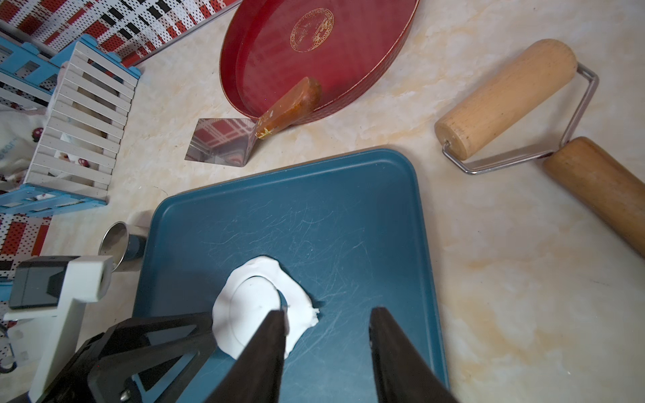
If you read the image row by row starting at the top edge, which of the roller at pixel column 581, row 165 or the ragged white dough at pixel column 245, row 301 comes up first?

the roller

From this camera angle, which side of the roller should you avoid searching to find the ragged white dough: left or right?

right

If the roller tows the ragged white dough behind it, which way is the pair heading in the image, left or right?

right

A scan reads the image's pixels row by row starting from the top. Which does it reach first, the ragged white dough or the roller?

the roller

